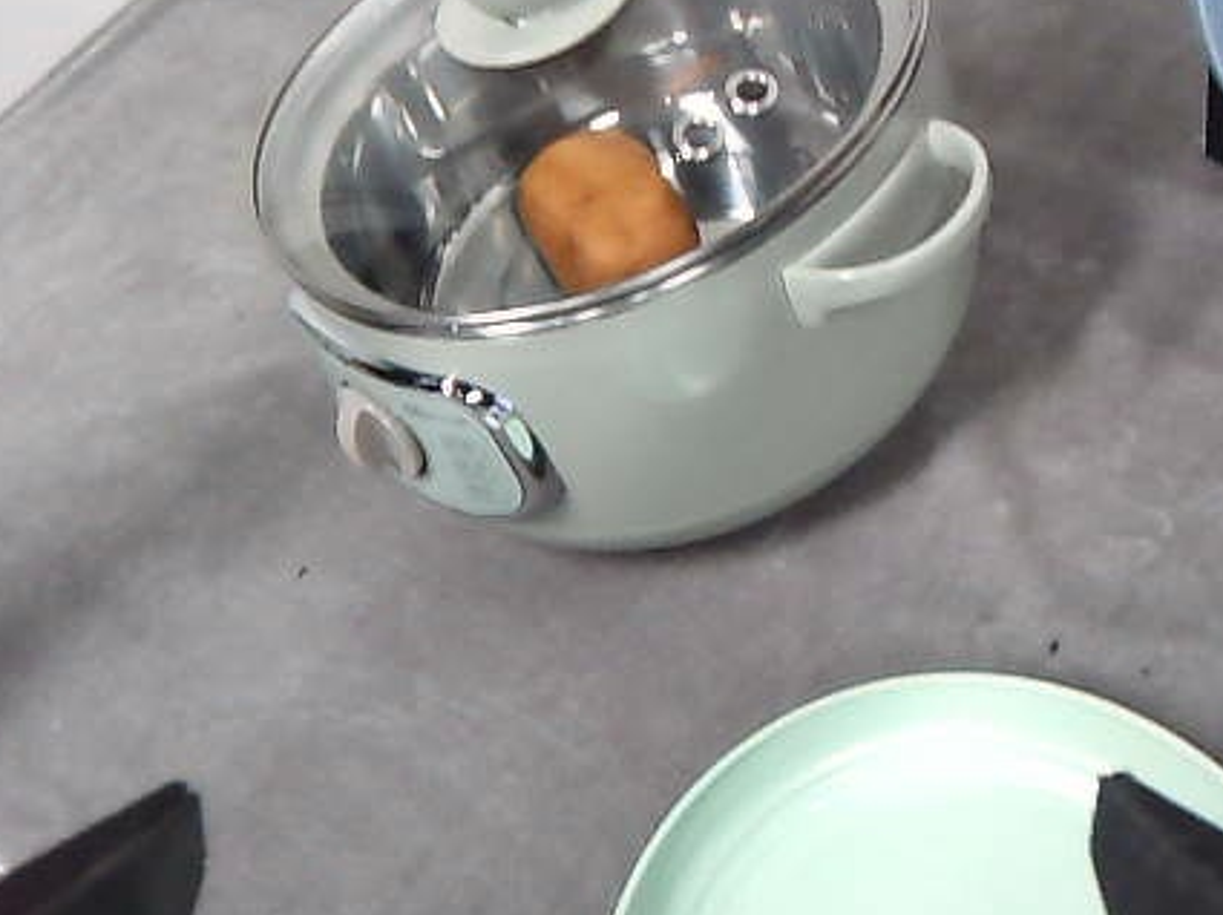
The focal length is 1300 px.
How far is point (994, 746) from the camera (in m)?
0.39
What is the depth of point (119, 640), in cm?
54.6
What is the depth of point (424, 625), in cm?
50.2
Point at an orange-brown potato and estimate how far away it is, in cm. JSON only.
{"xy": [602, 211], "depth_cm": 46.3}
